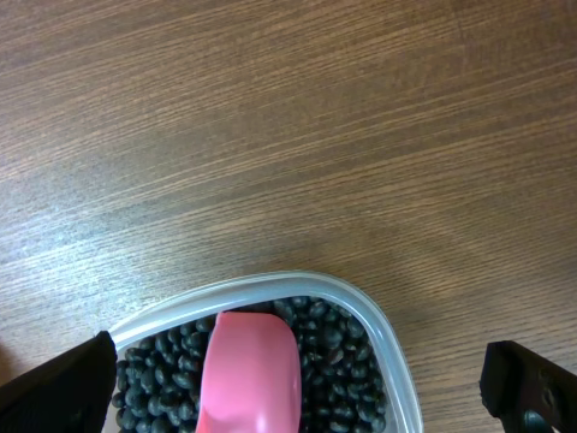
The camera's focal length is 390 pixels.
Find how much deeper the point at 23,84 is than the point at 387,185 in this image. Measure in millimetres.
Approx. 46 millimetres
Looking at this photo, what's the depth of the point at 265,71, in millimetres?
Approx. 247 millimetres
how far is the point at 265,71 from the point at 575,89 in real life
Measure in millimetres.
Approx. 183 millimetres
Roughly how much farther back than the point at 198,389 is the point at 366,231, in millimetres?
Approx. 43 millimetres
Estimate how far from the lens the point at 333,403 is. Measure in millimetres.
Approx. 204 millimetres
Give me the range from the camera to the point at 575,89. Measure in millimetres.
Approx. 214 millimetres
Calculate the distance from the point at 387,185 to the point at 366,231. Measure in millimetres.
Approx. 31 millimetres
